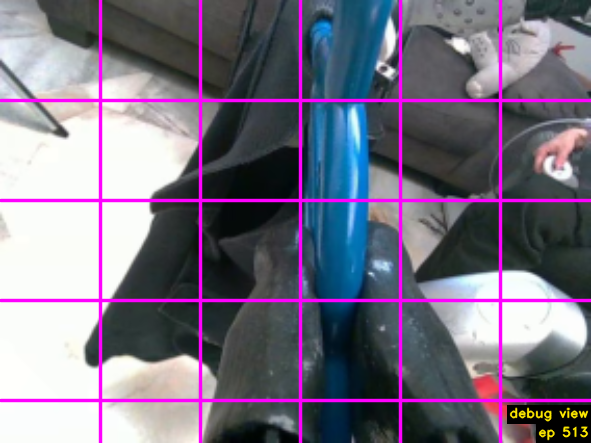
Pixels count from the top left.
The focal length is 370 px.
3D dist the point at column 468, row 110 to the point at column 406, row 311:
129.2 centimeters.
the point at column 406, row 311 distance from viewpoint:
6.2 centimeters.
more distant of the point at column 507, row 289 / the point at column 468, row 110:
The point at column 468, row 110.
